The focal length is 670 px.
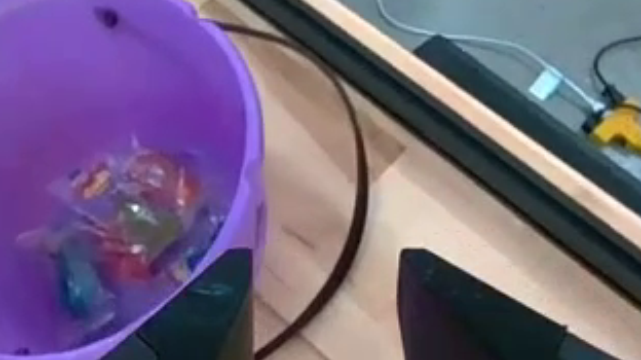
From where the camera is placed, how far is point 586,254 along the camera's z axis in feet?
1.164

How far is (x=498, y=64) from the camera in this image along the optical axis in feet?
4.512

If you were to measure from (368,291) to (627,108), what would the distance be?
1091mm

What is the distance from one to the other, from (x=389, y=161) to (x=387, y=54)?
67 mm

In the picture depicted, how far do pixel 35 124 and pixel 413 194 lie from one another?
21.3 centimetres

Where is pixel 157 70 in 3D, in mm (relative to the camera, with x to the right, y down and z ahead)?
(-86, -57, 346)

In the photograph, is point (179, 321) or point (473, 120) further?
point (473, 120)

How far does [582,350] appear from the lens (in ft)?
0.241

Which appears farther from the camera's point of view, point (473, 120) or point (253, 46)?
point (253, 46)

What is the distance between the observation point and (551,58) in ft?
4.502

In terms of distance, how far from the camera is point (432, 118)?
1.282ft

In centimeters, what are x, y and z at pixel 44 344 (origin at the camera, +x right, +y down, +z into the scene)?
(-13.6, 8.1, 32.0)

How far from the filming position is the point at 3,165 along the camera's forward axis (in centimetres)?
34.8

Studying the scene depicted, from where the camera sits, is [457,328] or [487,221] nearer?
[457,328]

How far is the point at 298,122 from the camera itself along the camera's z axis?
0.409m

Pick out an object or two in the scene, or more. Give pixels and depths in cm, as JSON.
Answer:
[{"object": "purple bucket", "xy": [68, 196], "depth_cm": 37.5}]

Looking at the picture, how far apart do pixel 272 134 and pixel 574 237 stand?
0.179 metres

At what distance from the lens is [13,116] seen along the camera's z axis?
34.1cm
